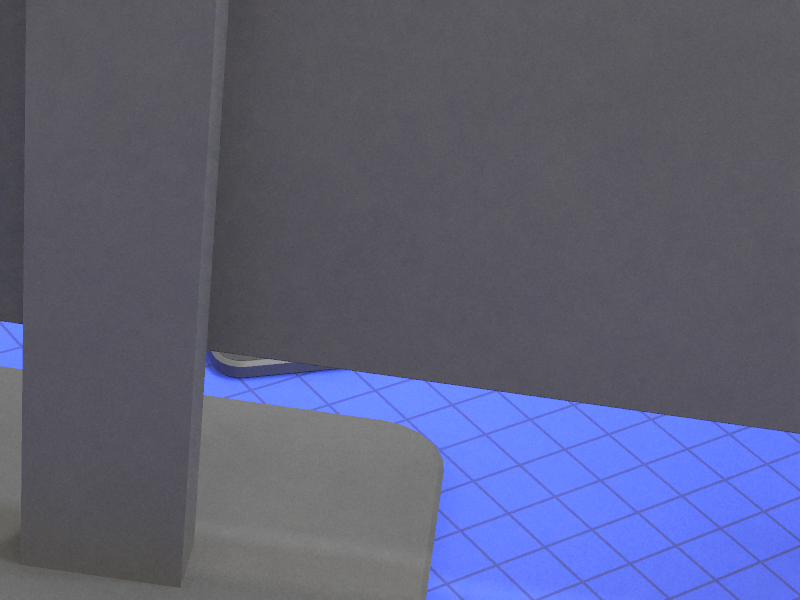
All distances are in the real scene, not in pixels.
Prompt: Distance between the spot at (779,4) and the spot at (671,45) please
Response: Approximately 0.034 metres.

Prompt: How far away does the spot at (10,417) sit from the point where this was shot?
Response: Approximately 0.806 metres.

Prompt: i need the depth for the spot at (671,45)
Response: Approximately 0.641 metres.

